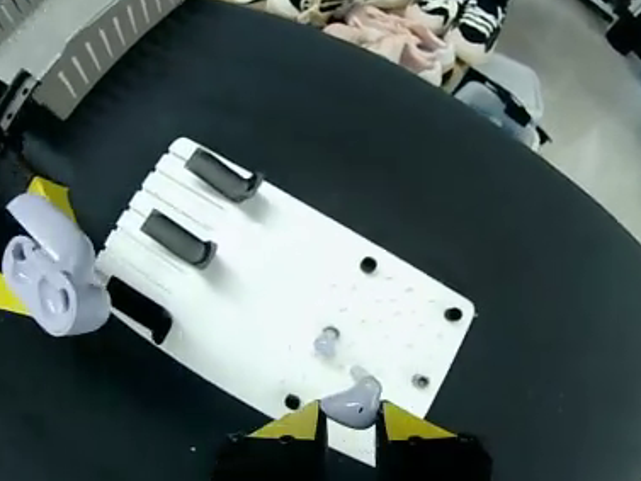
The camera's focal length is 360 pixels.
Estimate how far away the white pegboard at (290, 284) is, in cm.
28.1
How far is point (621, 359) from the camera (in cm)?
32.3
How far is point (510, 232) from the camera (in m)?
0.323
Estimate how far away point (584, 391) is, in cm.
30.6
